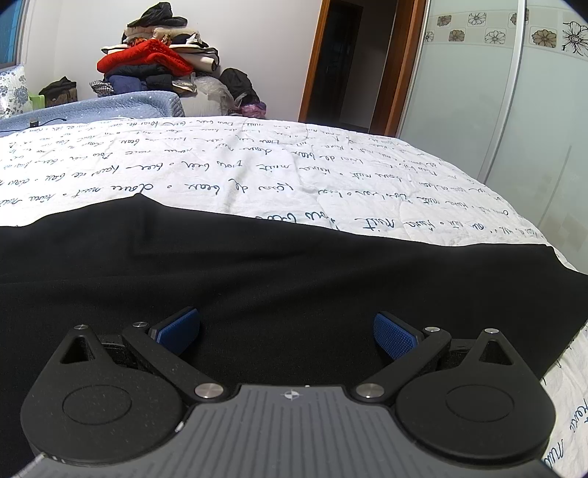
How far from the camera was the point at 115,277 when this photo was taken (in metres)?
0.132

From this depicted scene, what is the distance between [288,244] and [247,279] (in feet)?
0.151

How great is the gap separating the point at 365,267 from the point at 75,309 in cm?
17.9

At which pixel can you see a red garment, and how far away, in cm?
(158, 59), 131.8 cm

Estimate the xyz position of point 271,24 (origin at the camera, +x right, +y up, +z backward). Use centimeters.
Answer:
(-17.5, 201.6, -184.6)

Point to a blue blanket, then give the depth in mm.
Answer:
[110, 107], 802 mm

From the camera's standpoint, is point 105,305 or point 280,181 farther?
point 280,181

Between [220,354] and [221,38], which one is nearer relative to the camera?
[220,354]

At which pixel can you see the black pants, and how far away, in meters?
(294, 265), 0.171 meters

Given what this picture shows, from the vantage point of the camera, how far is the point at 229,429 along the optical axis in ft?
0.149

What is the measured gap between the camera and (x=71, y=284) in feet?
0.383

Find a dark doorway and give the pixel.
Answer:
(342,63)

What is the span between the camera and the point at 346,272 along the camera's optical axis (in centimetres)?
17.4

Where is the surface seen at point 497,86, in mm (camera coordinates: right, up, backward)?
(752, 590, -649)

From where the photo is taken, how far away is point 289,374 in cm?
11.0

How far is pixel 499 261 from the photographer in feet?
0.721

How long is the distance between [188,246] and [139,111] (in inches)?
36.40

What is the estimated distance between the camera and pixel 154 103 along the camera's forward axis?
2.729 ft

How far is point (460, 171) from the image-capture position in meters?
0.523

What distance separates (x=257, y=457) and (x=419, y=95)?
1609 mm

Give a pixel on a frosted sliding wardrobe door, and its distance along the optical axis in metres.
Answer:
(478, 110), 0.781 metres

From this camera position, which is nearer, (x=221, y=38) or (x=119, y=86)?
(x=119, y=86)
